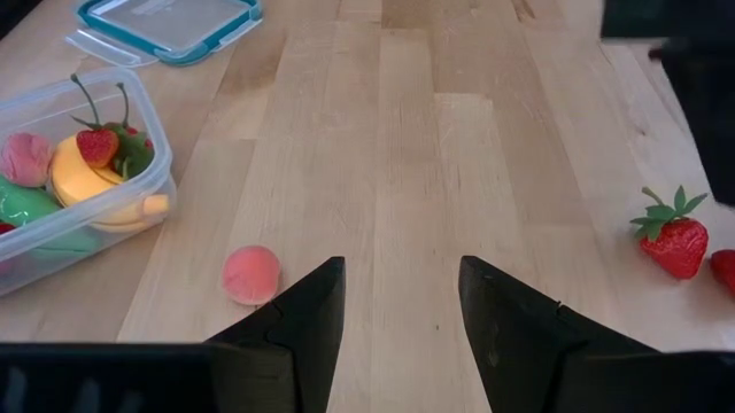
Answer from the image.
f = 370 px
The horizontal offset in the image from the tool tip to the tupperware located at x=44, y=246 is 7.5 inches left.
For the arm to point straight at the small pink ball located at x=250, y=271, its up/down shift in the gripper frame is 1.8 inches down.
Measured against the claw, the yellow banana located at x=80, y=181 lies left.
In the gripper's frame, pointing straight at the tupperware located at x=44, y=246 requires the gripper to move down.
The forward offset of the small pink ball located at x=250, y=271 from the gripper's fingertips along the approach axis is 3.2 inches.
